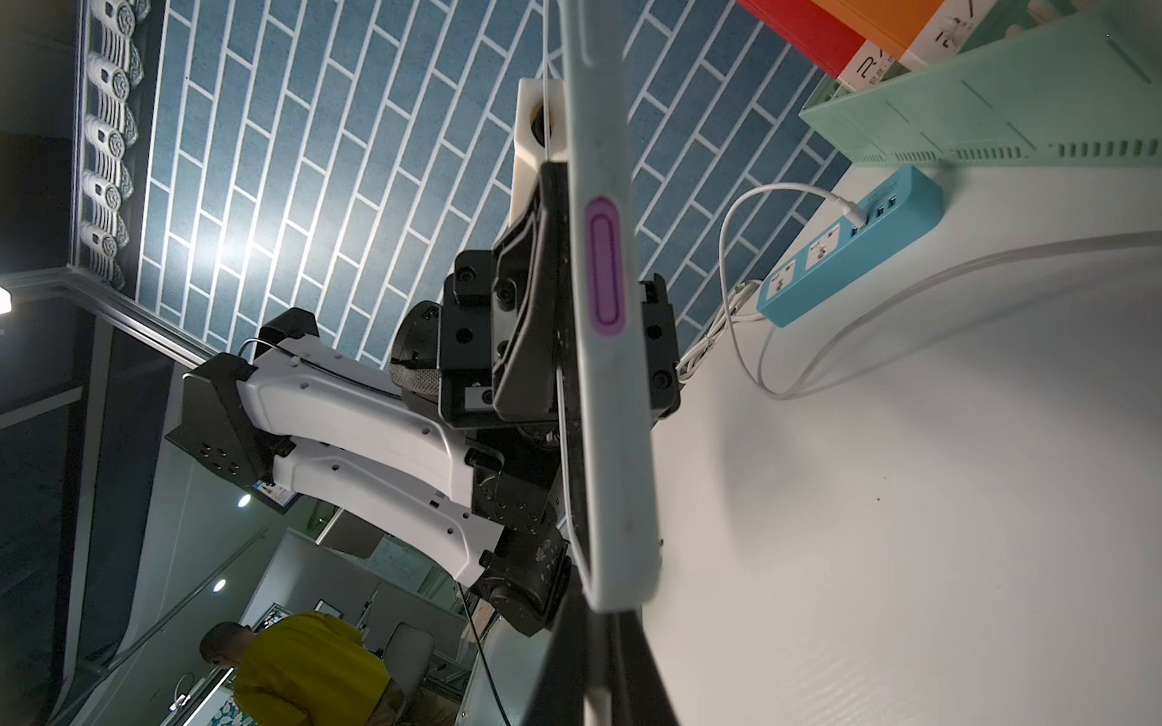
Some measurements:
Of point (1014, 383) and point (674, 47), point (1014, 383) is lower.
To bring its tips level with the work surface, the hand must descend 15.7cm.
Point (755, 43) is 15.9cm above the work surface.
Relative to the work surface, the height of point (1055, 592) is 0.0cm.
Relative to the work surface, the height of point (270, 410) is 35.4cm.
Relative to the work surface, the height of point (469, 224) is 36.9cm.
